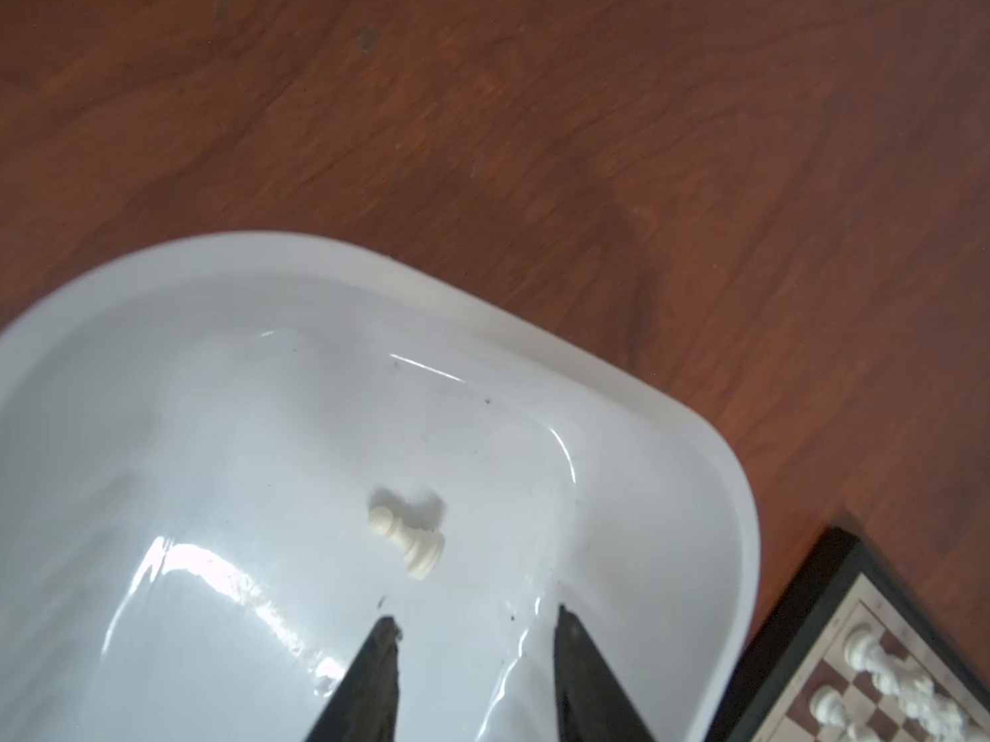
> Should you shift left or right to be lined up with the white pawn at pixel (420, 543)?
left
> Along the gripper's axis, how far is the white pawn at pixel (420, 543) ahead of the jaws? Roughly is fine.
2 in
